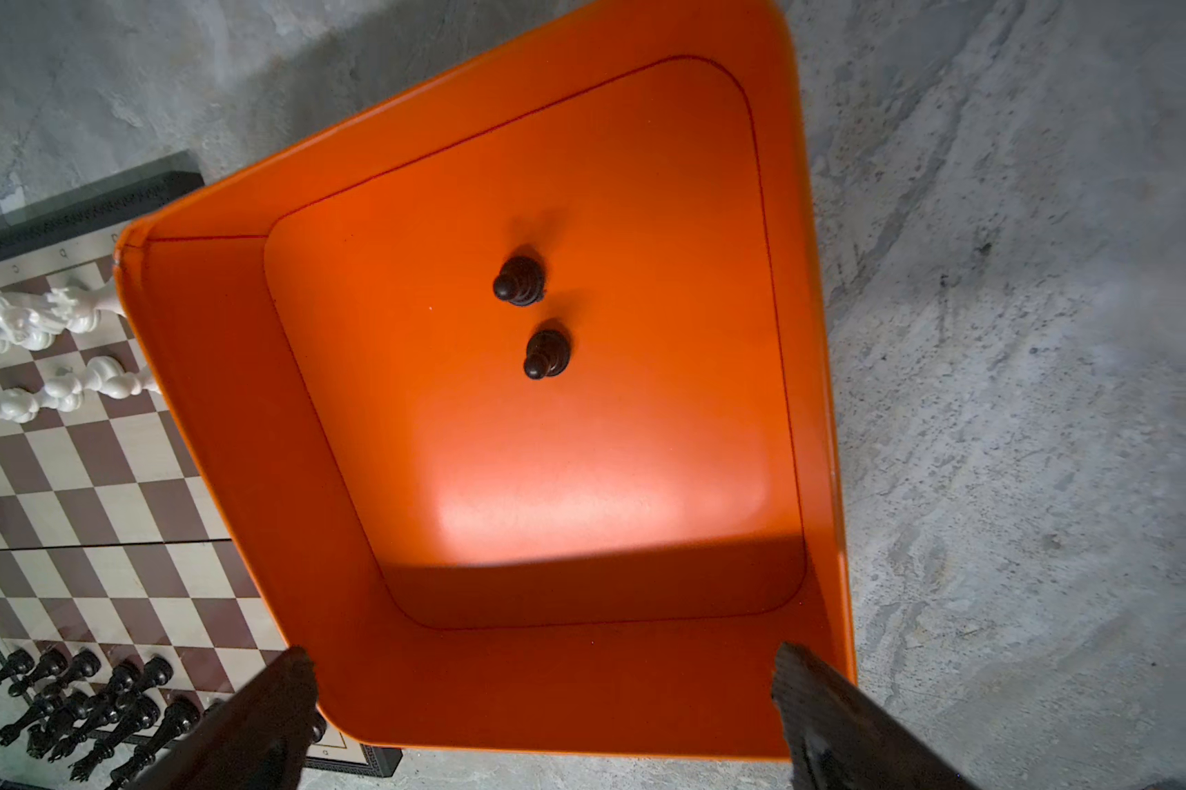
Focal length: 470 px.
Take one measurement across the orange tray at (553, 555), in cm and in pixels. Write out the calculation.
Real size: about 18.6 cm
Edge pixels: (445, 74), (521, 749)
Apparent size = sqrt((521 - 445)^2 + (749 - 74)^2) = 679 px
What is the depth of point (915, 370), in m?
0.146
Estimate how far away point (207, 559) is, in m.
0.232
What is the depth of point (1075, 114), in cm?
11.9
